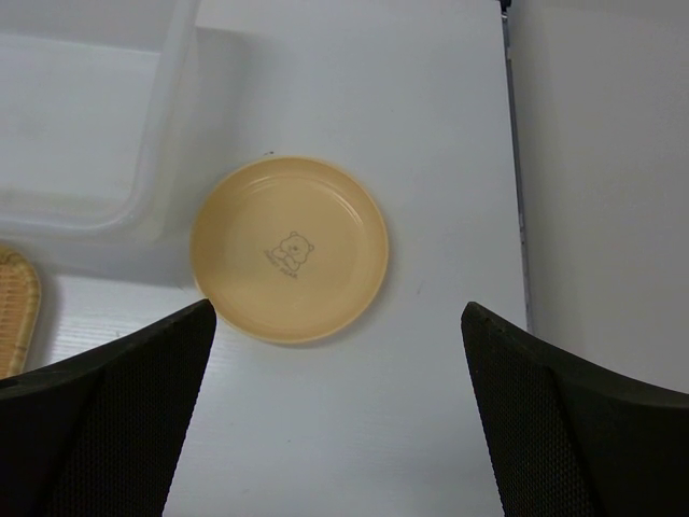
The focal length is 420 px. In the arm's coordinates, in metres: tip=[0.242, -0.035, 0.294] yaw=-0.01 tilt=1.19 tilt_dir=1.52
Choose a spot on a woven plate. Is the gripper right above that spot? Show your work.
Woven plate: pixel (19, 290)
Where the gripper would land: (320, 364)
Gap right in the image ≈ -0.286 m
Gap up in the image ≈ 0.061 m
Image right, in the arm's axes = (cos(yaw), sin(yaw)) = (cos(-0.01), sin(-0.01)) = (1.000, -0.010)
Image up, in the arm's axes = (-sin(yaw), cos(yaw)) = (0.010, 1.000)
Move = gap right × image right + gap up × image up = -0.286 × (1.000, -0.010) + 0.061 × (0.010, 1.000) = (-0.285, 0.064) m
Goal = tip + move = (0.242, -0.035) + (-0.285, 0.064) = (-0.043, 0.029) m
Distance to move = √((-0.285)² + 0.064²) = 0.292 m
Lined up (within 0.02 m)? 0.292 ≥ 0.02, so no
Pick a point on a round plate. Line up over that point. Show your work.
Round plate: pixel (291, 234)
Where the gripper would land: (320, 364)
Gap right in the image ≈ -0.035 m
Gap up in the image ≈ 0.134 m
Image right, in the arm's axes = (cos(yaw), sin(yaw)) = (cos(-0.01), sin(-0.01)) = (1.000, -0.010)
Image up, in the arm's axes = (-sin(yaw), cos(yaw)) = (0.010, 1.000)
Move = gap right × image right + gap up × image up = -0.035 × (1.000, -0.010) + 0.134 × (0.010, 1.000) = (-0.034, 0.134) m
Goal = tip + move = (0.242, -0.035) + (-0.034, 0.134) = (0.208, 0.099) m
Distance to move = √((-0.034)² + 0.134²) = 0.138 m
Lined up already (within 0.02 m)? 0.138 ≥ 0.02, so no
